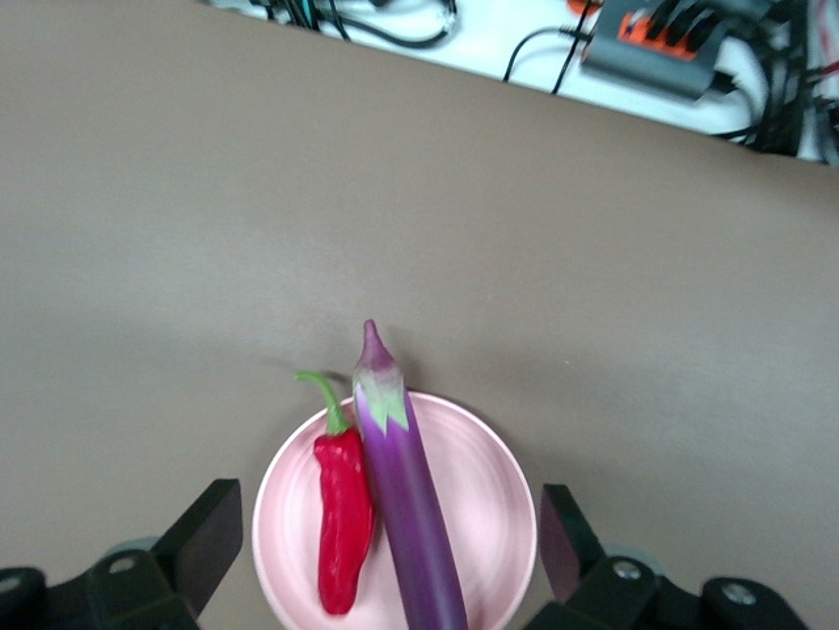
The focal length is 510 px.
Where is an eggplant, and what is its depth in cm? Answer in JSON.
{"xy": [407, 498], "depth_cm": 32.4}
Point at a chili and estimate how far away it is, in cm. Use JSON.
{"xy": [342, 524], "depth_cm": 34.3}
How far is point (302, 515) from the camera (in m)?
0.374
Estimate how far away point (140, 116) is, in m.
0.394
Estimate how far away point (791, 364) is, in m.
0.379
